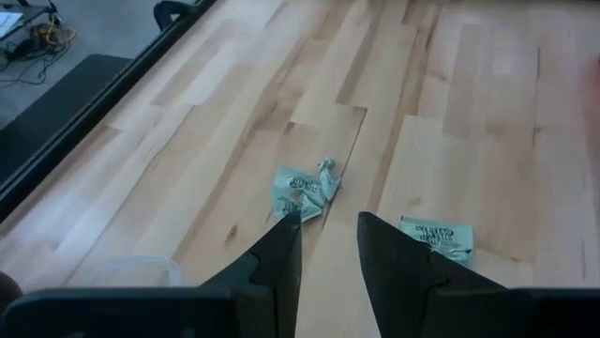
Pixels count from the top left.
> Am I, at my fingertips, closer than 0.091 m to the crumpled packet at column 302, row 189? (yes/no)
No.
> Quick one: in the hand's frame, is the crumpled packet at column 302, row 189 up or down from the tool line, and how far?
Down 0.065 m.
